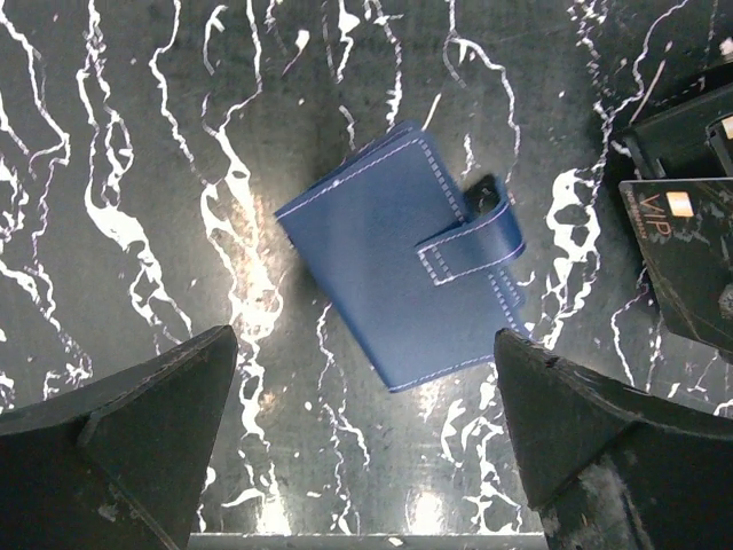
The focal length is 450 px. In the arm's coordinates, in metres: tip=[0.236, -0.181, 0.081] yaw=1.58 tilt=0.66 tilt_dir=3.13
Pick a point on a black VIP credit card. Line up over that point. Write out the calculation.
Black VIP credit card: at (680, 217)
Where the gripper would land: (361, 298)
Offset right in the picture: about 0.127 m
Offset up in the picture: about 0.040 m
Picture right, in the arm's axes = (cos(yaw), sin(yaw)) = (cos(1.58), sin(1.58)) = (-0.009, 1.000)
Picture up, in the arm's axes = (-sin(yaw), cos(yaw)) = (-1.000, -0.009)
Move = offset right * picture right + offset up * picture up = 0.127 * (-0.009, 1.000) + 0.040 * (-1.000, -0.009) = (-0.041, 0.127) m
Goal = tip + move = (0.236, -0.181) + (-0.041, 0.127) = (0.195, -0.054) m
Length of the move = sqrt((-0.041)^2 + 0.127^2) = 0.133 m
Lined up before the move (within 0.02 m)? 0.133 >= 0.02, so no
